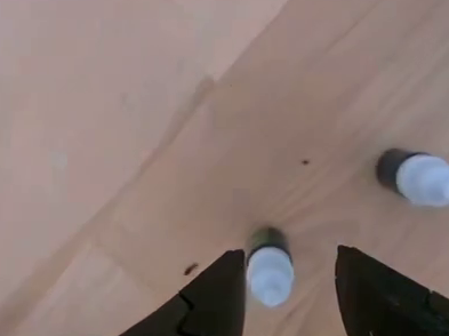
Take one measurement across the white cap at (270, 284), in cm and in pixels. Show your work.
True span ~ 2.2 cm
Edges: (270, 247), (270, 306)
Span in pixels = 306 - 247 = 59 px
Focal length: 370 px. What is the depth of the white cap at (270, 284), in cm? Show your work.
Distance from the camera = focal length * true span / span in pixels = 370 * 2.2 / 59 = 13.8 cm
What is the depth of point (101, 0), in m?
0.149
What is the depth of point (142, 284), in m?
0.172
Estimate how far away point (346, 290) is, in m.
0.094
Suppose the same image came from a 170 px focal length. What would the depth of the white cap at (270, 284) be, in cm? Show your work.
Distance from the camera = focal length * true span / span in pixels = 170 * 2.2 / 59 = 6.3 cm
